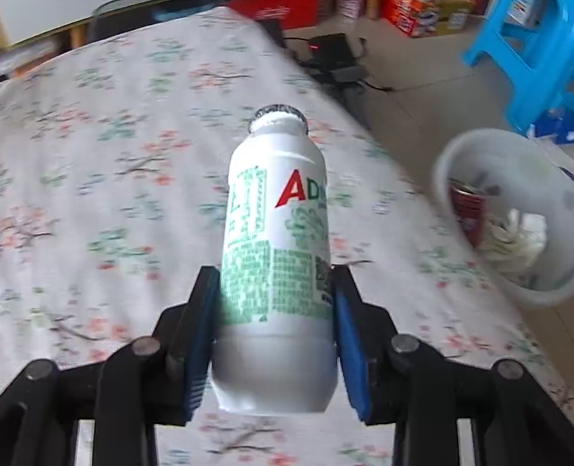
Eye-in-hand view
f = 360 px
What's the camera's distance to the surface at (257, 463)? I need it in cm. 16.4 cm
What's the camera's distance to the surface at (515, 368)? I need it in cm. 6.9 cm
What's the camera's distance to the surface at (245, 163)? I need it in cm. 12.7 cm
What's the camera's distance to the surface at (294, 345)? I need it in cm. 9.5 cm
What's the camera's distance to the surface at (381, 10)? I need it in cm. 99.3 cm
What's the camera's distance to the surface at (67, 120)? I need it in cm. 26.7 cm
